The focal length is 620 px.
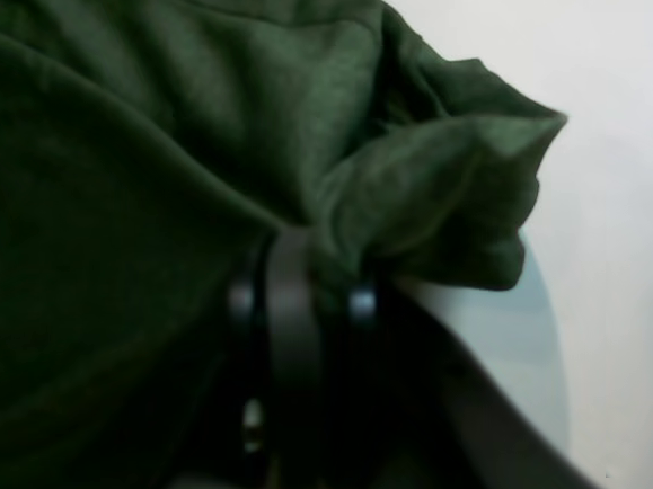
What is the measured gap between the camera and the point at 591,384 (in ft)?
0.697

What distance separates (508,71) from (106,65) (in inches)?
6.65

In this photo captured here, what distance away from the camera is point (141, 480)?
0.061m

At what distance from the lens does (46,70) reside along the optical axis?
11.01 inches

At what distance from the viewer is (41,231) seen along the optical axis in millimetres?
271

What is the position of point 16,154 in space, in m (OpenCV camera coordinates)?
(-0.141, -0.040, 0.283)

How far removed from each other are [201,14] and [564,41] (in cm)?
14.7

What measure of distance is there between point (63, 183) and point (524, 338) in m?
0.202

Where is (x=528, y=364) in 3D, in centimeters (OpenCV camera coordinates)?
(7.2, 4.3, 22.0)

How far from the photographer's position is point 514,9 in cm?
25.6

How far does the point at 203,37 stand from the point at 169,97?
1.13 inches

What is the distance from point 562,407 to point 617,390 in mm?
19

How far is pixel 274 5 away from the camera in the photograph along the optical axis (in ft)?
0.865

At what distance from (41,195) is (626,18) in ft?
0.816

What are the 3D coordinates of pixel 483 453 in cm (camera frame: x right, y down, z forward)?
(1.7, 2.3, 6.6)

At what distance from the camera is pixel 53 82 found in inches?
10.95

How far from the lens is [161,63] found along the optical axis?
26.8 centimetres

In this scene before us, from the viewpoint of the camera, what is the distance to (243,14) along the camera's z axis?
0.266 m
